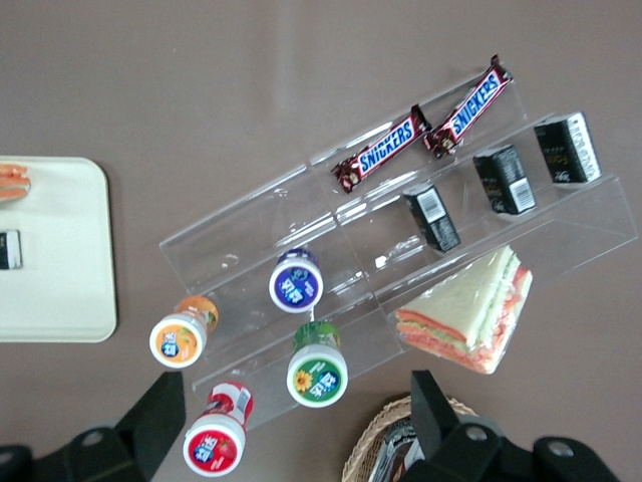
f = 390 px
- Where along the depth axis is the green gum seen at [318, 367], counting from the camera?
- 34.6 cm
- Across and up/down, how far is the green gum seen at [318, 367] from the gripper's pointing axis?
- 0.3 cm to the right, then 8.3 cm down
